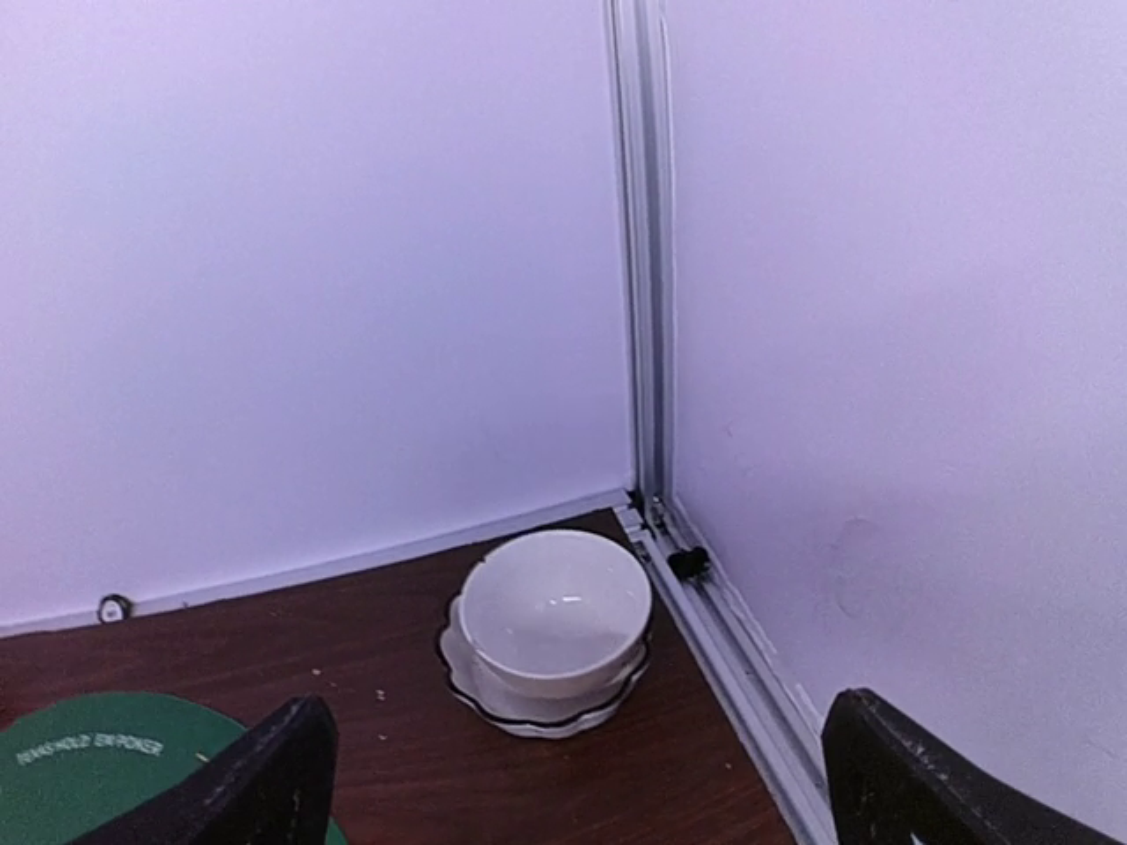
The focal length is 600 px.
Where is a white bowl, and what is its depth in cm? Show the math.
Pixel: (553, 608)
Endpoints: (458, 614), (648, 614)
Span in pixels = 648 − 458 = 190 px
Physical span ≈ 11.4 cm
Distance = focal length × physical span ÷ span in pixels = 600 × 11.4 ÷ 190 = 36.0 cm
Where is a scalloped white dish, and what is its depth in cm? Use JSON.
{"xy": [525, 717], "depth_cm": 32.3}
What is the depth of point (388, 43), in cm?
31.4
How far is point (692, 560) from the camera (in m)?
0.49
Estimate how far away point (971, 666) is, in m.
0.20
